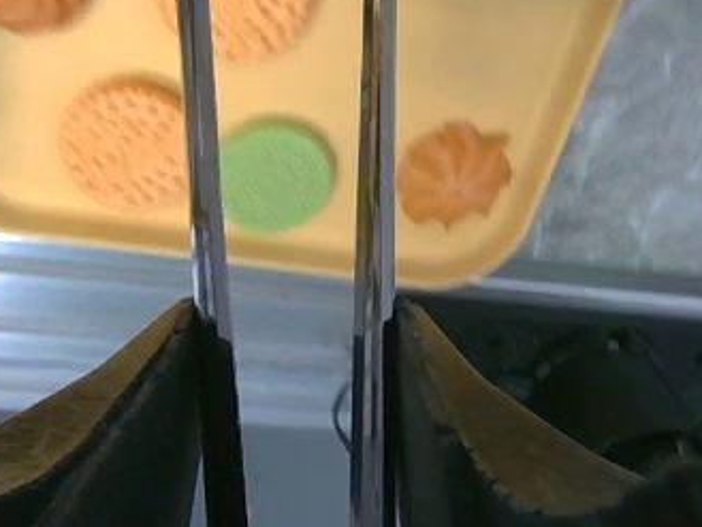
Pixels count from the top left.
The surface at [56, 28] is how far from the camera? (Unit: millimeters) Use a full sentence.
From where the picture was taken, the surface at [56, 28] is about 264 mm away.
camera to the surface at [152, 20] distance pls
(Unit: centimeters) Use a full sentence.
The surface at [152, 20] is at a depth of 26.8 cm.
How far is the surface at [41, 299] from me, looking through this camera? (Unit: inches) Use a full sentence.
The camera is separated from the surface at [41, 299] by 12.9 in.
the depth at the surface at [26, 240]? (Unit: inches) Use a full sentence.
From the viewpoint of this photo, the surface at [26, 240] is 12.3 in away.
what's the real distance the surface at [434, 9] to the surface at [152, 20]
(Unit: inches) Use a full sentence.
Measured in 3D, the distance from the surface at [434, 9] to the surface at [152, 20] is 3.7 in.
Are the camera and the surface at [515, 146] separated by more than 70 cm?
no
